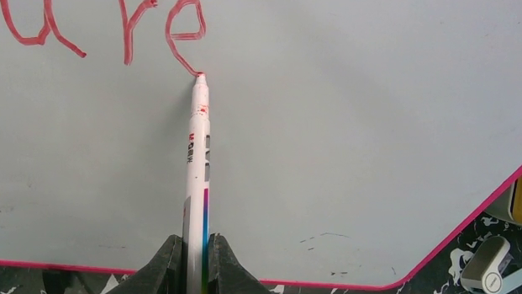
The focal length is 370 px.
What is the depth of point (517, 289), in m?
0.408
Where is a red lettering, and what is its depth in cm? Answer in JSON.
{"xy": [173, 37], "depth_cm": 16.3}
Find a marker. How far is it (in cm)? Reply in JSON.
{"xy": [195, 222], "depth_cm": 13.7}
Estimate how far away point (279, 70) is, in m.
0.177
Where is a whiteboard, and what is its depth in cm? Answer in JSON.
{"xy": [391, 98], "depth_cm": 19.1}
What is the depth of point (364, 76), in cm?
18.1
